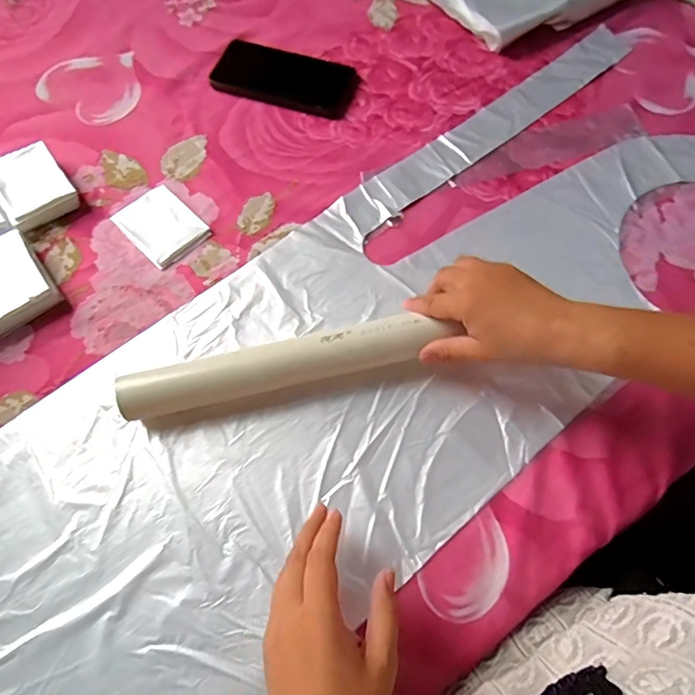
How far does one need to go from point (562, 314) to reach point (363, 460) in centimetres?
18.7

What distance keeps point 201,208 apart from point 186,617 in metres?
0.368

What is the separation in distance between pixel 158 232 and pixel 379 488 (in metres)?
0.325

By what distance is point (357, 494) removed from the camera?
1.215 ft

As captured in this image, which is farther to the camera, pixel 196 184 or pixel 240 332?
pixel 196 184

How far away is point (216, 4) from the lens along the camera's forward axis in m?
0.597

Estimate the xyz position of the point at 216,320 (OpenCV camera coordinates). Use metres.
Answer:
(-0.121, -0.025, 0.428)

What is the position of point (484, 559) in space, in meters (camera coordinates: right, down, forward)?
(0.103, 0.160, 0.350)

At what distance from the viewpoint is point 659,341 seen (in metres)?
0.300

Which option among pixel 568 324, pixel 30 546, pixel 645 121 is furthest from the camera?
pixel 645 121

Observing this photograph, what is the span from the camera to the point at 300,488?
1.219 ft

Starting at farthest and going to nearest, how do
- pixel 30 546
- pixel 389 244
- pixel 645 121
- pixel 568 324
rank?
pixel 645 121 → pixel 389 244 → pixel 30 546 → pixel 568 324

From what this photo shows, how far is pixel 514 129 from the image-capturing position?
510 mm

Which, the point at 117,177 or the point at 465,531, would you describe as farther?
the point at 117,177

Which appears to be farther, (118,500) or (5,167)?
(5,167)

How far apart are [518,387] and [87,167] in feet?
1.615

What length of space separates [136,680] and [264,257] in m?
0.350

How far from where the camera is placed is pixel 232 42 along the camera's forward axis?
549 mm

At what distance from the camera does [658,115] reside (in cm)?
52.1

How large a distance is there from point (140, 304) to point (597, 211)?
1.498 ft

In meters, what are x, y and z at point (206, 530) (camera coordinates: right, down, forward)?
(-0.109, 0.142, 0.360)

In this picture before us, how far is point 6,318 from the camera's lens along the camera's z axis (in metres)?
0.413

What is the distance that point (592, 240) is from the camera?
1.487 ft
